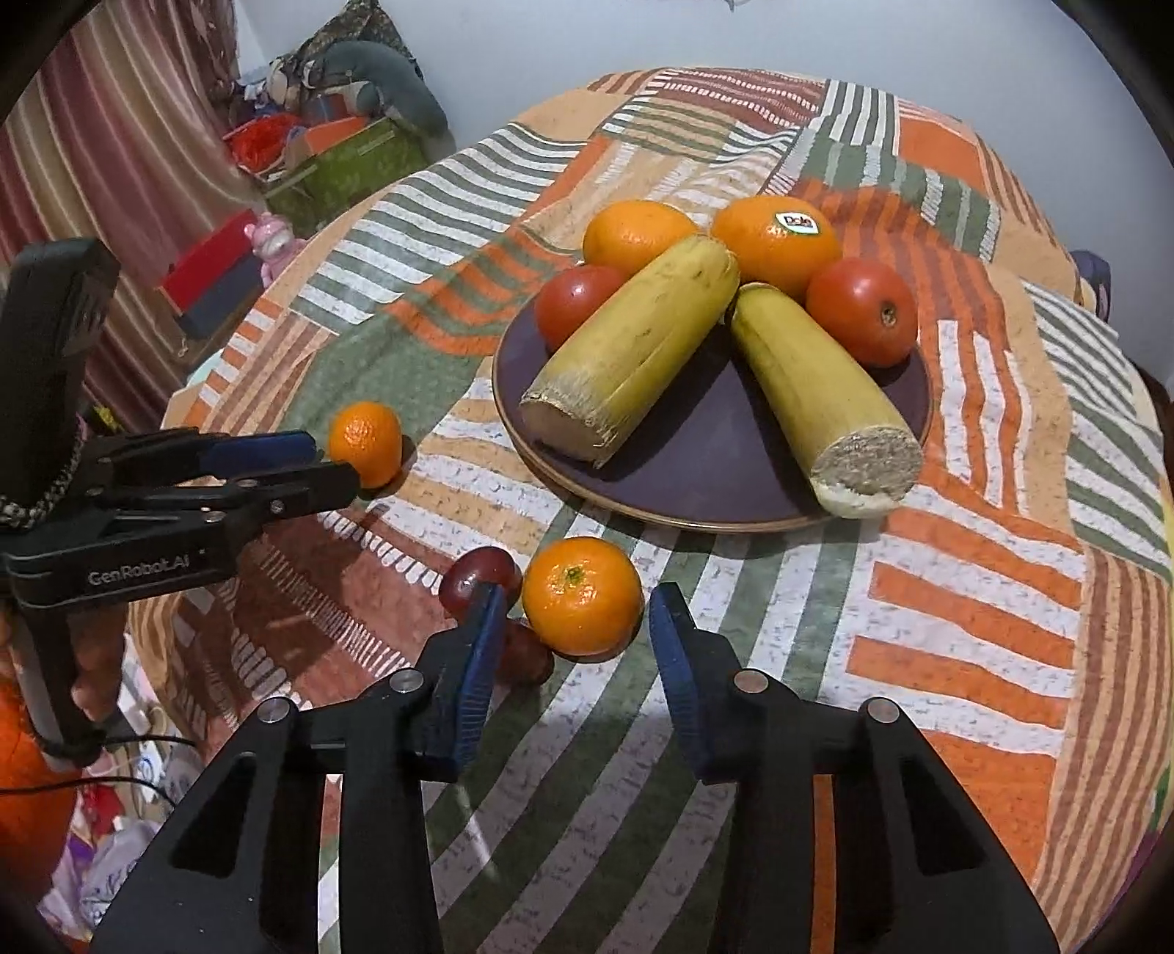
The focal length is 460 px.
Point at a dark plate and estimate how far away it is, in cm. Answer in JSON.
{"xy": [706, 461], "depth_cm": 15.5}
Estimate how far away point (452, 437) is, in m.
0.195
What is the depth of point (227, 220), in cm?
64.6
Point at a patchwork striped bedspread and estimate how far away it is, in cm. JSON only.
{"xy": [536, 849], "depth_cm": 8.6}
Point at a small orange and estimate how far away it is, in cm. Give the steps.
Pixel: (580, 588)
Endpoints: (563, 539), (601, 654)
Size in pixels = √((601 - 563)² + (654 - 539)²) = 121 px
Actual size ≈ 3.3 cm
Depth = focal length × actual size / size in pixels = 460 × 3.3 / 121 = 12.5 cm
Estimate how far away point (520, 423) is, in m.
0.167
